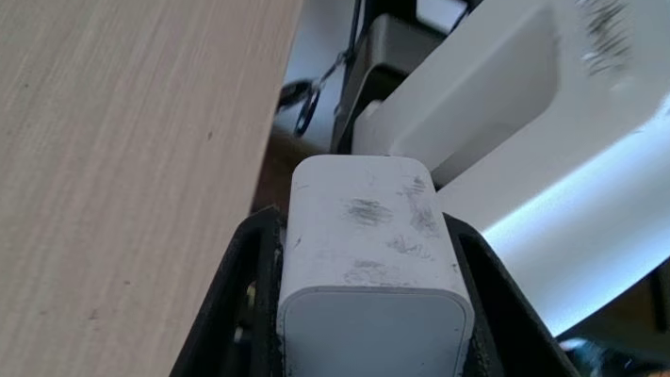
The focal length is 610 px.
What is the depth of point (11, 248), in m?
0.299
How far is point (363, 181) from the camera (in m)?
0.119
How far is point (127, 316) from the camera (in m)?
0.318
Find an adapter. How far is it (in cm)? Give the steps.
Position in the image: (371, 353)
Opposite edges: (280, 336), (469, 341)
Span in the image = sqrt((469 - 280)**2 + (341 - 336)**2) = 189 px
Real span ~ 3.0 cm
Distance = focal length * real span / span in the image = 610 * 3.0 / 189 = 9.7 cm
